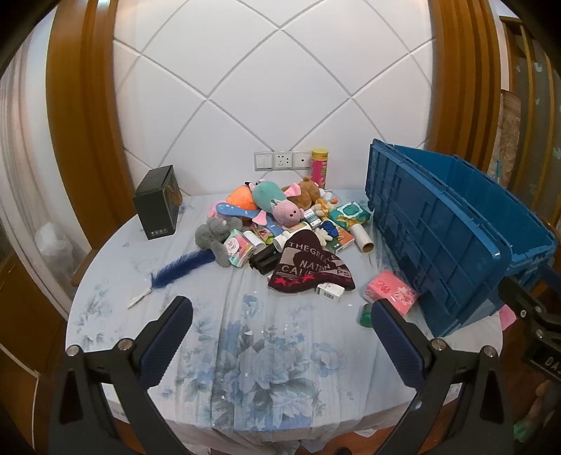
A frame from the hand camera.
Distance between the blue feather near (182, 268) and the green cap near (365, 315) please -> 487 mm
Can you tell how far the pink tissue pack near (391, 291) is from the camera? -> 430 mm
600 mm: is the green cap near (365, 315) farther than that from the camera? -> no
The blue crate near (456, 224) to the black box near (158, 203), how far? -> 790 mm
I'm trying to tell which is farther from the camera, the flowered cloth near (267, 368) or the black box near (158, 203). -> the black box
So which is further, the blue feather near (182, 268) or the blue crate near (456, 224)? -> the blue feather
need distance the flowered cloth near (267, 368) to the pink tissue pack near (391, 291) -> 315 mm
